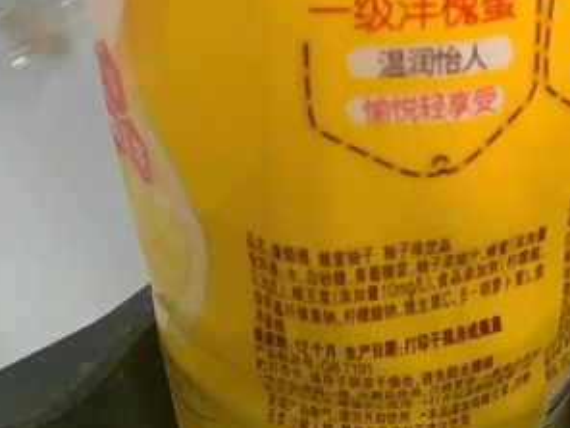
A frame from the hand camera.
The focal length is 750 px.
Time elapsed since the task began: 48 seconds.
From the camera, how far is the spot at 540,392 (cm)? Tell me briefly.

About 9.8 cm.

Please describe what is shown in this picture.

The picture is a close-up of a yellow drink container printed with Chinese text, with a pale surface to its left and a dark object at the lower left.

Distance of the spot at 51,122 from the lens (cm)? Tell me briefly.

It's about 39.8 cm away.

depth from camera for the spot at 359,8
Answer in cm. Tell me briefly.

I'd say 6.6 cm.

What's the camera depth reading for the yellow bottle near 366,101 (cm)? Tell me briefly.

I'd estimate 7.0 cm.

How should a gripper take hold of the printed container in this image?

It should grip the container evenly around its sides with gentle pressure so as not to squeeze it out of shape.

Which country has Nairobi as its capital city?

Kenya

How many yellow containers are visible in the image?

One yellow container

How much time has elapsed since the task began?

The elapsed time is 48 seconds.

